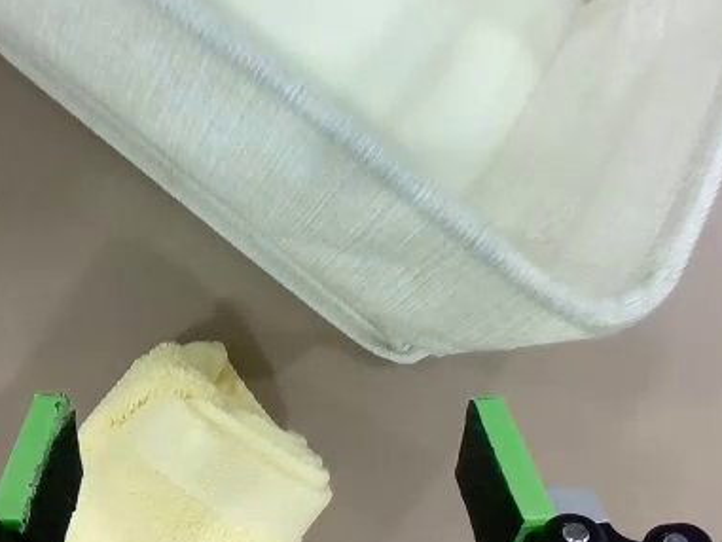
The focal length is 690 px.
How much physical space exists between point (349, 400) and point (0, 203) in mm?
154

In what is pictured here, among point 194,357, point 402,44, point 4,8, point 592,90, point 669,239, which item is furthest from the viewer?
point 402,44

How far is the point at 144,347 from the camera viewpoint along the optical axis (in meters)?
0.24

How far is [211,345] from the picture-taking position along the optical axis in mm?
238

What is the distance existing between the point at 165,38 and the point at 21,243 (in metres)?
0.13

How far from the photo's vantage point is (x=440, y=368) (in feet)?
0.91

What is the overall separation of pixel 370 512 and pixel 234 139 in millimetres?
166

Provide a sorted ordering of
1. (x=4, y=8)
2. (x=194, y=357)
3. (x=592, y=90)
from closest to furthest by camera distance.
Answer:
(x=4, y=8) < (x=194, y=357) < (x=592, y=90)

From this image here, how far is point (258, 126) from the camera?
0.522ft

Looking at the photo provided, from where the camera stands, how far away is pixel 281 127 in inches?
6.07

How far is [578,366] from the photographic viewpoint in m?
0.30

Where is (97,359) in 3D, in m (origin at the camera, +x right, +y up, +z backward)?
(-0.096, -0.034, -0.240)

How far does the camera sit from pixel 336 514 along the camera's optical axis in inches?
10.37

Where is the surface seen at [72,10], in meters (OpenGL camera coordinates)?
(-0.075, 0.068, -0.161)

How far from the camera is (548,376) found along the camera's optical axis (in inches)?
11.52

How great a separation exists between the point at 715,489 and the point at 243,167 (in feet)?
0.98

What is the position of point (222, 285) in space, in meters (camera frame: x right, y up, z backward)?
(-0.052, -0.006, -0.255)

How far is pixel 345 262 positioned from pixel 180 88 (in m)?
0.07

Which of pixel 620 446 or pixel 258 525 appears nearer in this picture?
pixel 258 525

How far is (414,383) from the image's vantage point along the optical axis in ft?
0.90

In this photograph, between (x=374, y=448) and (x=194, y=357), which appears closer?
(x=194, y=357)

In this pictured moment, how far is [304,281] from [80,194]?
3.57 inches

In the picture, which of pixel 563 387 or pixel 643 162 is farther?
pixel 563 387
